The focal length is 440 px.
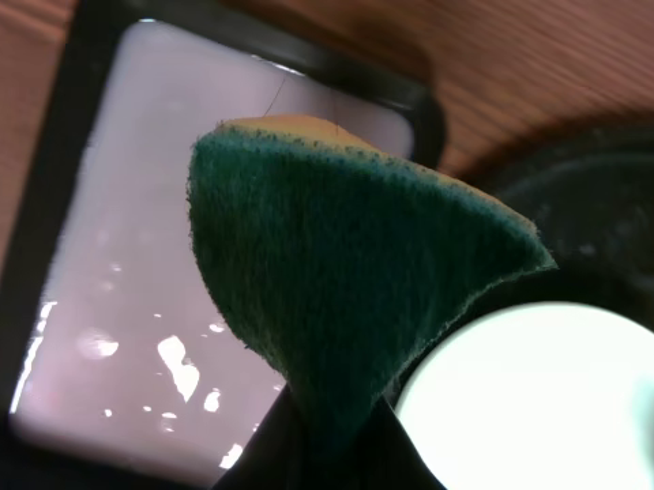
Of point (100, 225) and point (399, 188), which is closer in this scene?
point (399, 188)

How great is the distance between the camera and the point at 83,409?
0.860 ft

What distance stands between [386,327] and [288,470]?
2.6 cm

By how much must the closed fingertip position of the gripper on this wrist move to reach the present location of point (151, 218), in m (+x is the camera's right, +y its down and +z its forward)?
(-0.099, -0.049, 0.157)

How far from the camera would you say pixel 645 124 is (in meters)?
0.276

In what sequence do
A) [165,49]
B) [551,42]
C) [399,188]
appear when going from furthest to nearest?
[551,42] → [165,49] → [399,188]

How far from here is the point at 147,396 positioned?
265mm

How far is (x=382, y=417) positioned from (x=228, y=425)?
0.742ft

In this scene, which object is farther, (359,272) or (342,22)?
(342,22)

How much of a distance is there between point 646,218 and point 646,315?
6.5 cm

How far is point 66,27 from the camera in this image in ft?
0.779

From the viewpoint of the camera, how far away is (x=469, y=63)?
262 mm

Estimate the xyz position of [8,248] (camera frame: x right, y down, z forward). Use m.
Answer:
(-0.168, 0.002, 0.233)

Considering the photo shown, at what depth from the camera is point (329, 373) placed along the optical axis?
0.074m

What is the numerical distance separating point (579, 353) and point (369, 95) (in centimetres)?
20.8

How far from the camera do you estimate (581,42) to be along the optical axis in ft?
0.877

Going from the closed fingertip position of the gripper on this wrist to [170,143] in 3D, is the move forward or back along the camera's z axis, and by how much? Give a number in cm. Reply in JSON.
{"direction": "forward", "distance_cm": 15.3}

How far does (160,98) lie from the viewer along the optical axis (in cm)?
24.5

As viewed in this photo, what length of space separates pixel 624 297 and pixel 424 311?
280 mm

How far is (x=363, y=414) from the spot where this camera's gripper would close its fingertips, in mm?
23

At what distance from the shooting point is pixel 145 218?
0.252 m

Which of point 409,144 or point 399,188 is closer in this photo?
point 399,188

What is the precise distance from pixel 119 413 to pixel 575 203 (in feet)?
1.012

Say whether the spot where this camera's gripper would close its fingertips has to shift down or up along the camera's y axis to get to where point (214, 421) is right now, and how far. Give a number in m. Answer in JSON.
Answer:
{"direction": "down", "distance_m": 0.075}

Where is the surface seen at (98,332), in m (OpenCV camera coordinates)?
(-0.133, 0.051, 0.258)

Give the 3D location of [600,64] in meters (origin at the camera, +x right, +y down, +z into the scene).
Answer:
(0.169, -0.112, 0.270)

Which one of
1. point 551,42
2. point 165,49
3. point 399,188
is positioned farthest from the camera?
point 551,42
